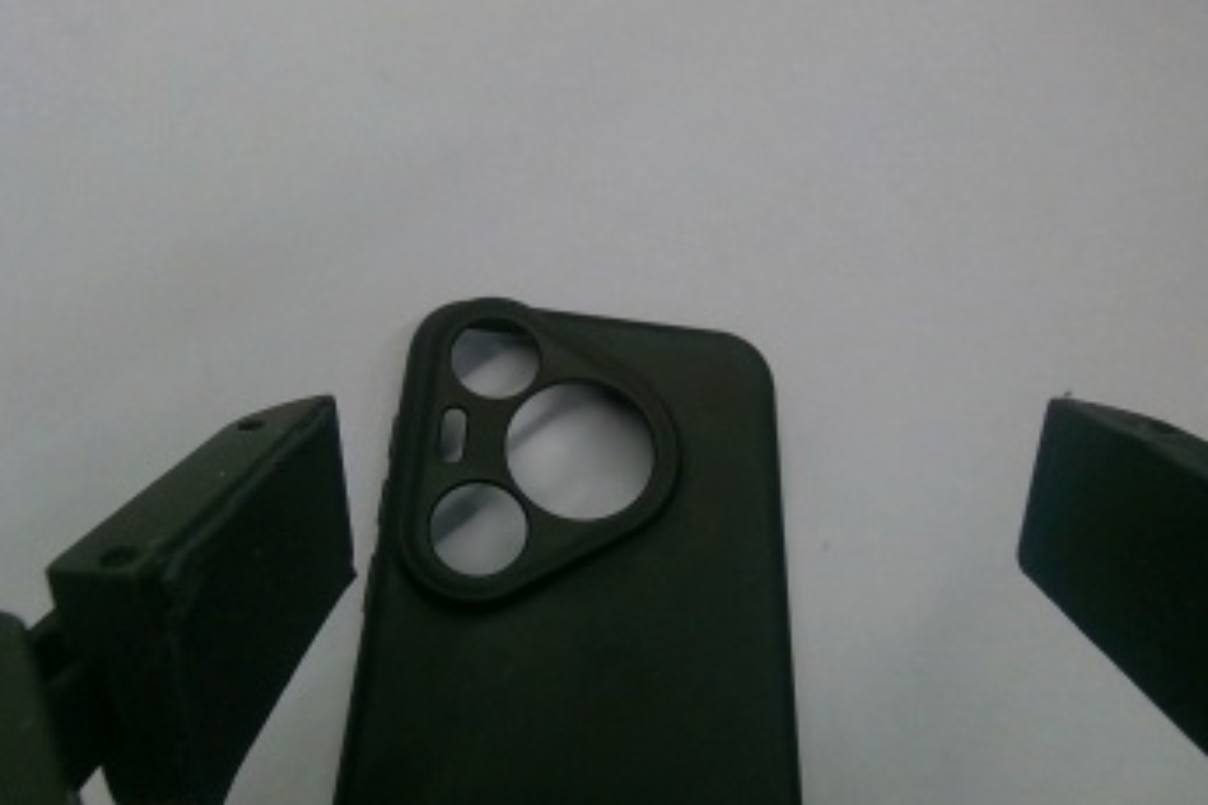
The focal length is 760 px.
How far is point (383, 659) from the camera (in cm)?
13.0
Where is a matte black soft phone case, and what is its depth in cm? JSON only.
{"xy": [572, 712], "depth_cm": 13.1}
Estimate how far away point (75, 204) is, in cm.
16.9
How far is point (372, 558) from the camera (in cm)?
14.0
